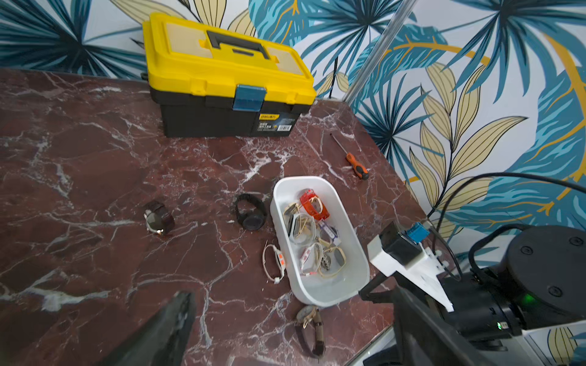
### depth of the storage box near (230, 83)
A rough figure will do.
404mm

### Looking at this picture, how long is the storage box near (230, 83)? A rough figure will do.
340mm

